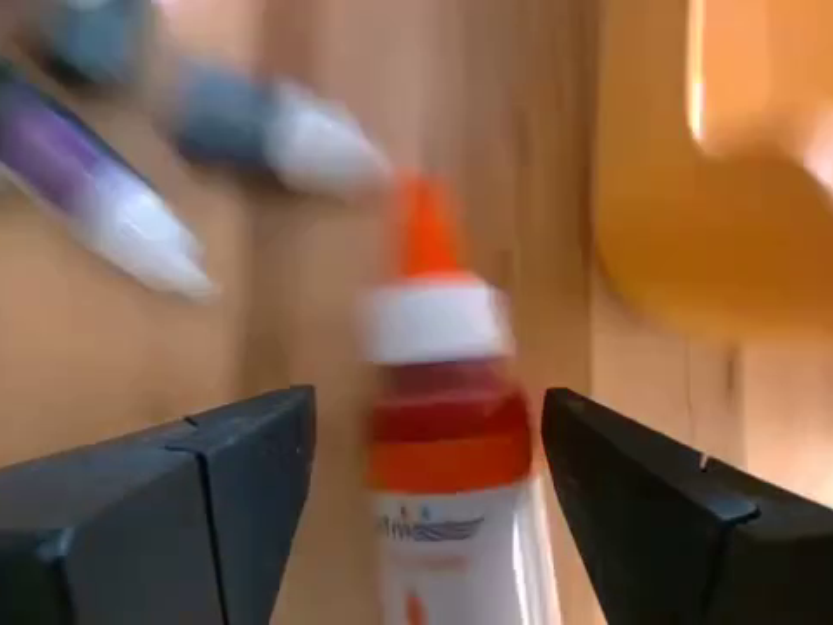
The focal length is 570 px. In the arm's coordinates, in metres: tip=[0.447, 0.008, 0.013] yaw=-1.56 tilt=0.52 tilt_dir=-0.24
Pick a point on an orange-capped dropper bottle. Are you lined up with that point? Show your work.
Orange-capped dropper bottle: pixel (441, 436)
Spot straight below the gripper: (436, 410)
Error right in the image ≈ -0.002 m
Error up in the image ≈ -0.005 m
Image right, in the arm's axes = (cos(yaw), sin(yaw)) = (cos(-1.56), sin(-1.56)) = (0.011, -1.000)
Image up, in the arm's axes = (-sin(yaw), cos(yaw)) = (1.000, 0.011)
Move = error right * image right + error up * image up = -0.002 * (0.011, -1.000) + (-0.005) * (1.000, 0.011) = (-0.005, 0.002) m
Target = tip + move = (0.447, 0.008) + (-0.005, 0.002) = (0.442, 0.010) m
Distance to move = sqrt((-0.005)^2 + 0.002^2) = 0.005 m
Lined up (within 0.02 m)? 0.005 < 0.02, so yes
